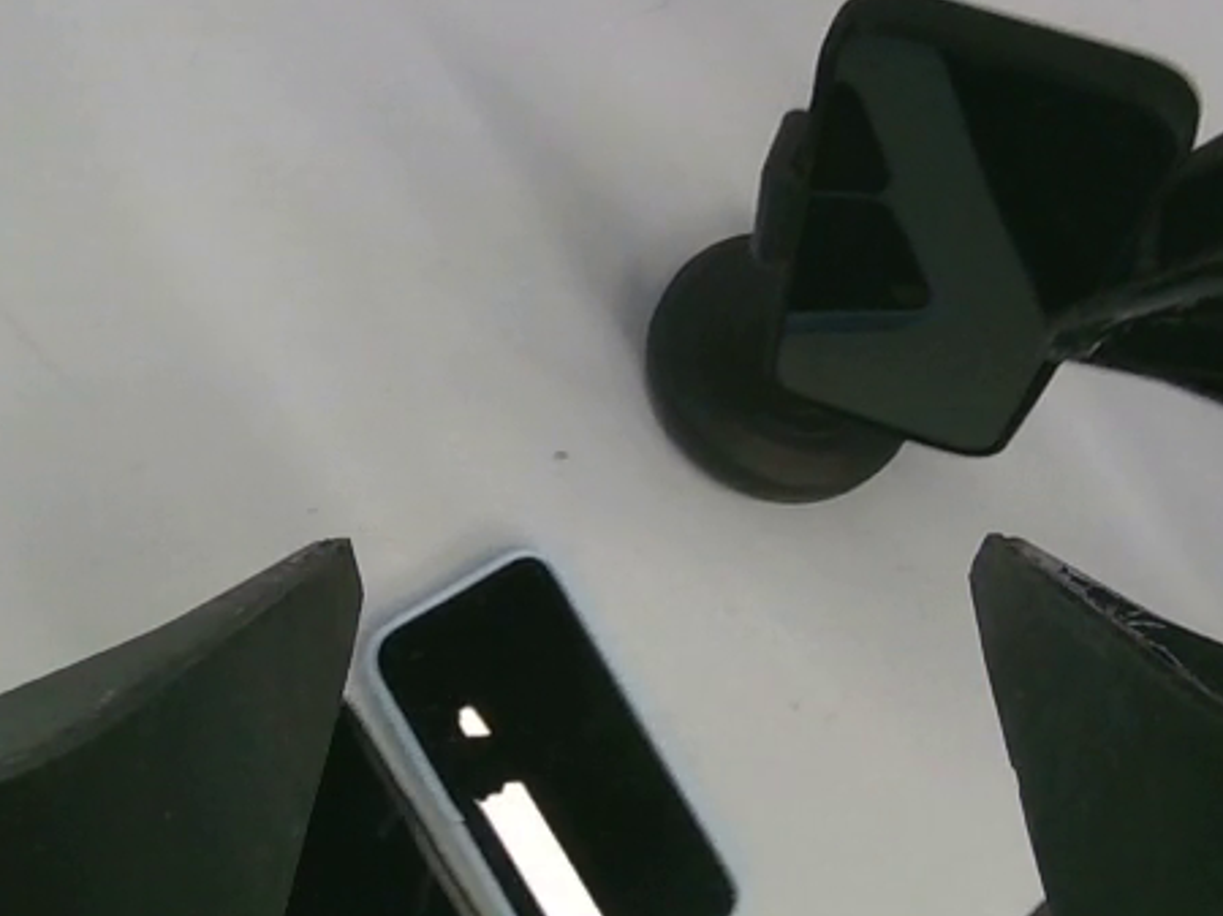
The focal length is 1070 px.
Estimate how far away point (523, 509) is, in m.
0.392
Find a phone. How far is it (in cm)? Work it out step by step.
Position in the image: (493, 686)
Edges: (464, 839), (641, 728)
Apparent size = √((641 − 464)² + (839 − 728)²) = 209 px
True size ≈ 6.9 cm
Distance = focal length × true size / apparent size = 1070 × 6.9 / 209 = 35.3 cm
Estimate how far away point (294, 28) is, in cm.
41.4
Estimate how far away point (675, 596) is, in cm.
40.0
